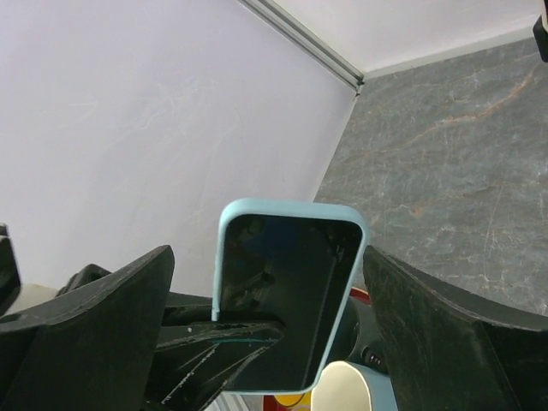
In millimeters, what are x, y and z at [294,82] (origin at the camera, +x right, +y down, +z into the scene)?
(47, -270, 729)

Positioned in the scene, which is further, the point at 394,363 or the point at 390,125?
the point at 390,125

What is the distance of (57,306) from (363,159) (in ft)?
1.97

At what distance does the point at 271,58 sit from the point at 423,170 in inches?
15.59

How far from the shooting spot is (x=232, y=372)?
20.0 cm

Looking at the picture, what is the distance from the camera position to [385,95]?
646mm

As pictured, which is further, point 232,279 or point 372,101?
point 372,101

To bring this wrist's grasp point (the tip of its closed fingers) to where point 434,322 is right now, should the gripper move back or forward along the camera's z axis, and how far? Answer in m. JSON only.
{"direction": "back", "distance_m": 0.064}

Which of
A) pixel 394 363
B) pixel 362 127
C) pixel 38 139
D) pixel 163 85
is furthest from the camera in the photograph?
pixel 362 127

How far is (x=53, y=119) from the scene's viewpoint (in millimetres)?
555

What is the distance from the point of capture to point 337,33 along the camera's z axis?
672mm

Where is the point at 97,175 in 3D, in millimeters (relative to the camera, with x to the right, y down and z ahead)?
(-314, -56, 596)

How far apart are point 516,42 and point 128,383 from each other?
0.59 metres

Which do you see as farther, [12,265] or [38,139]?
[38,139]

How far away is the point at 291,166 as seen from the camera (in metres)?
0.76

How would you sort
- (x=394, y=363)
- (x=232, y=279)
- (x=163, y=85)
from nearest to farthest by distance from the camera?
(x=394, y=363) → (x=232, y=279) → (x=163, y=85)

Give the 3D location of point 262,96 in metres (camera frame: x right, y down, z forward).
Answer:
(-0.021, -0.231, 0.703)

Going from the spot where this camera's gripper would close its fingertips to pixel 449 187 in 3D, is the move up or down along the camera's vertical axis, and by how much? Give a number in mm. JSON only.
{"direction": "up", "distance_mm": 47}

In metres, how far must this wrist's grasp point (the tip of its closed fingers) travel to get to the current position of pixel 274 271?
0.03

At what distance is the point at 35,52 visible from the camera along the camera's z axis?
1.743 feet

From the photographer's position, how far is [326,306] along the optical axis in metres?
0.19

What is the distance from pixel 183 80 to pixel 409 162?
1.425 feet

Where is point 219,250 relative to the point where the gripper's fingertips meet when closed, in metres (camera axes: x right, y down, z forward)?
(-0.025, 0.002, 0.020)

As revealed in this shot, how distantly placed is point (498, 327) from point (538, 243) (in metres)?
0.37

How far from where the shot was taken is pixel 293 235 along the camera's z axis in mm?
168

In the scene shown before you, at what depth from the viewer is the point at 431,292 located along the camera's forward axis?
0.09 m

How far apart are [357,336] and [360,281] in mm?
158
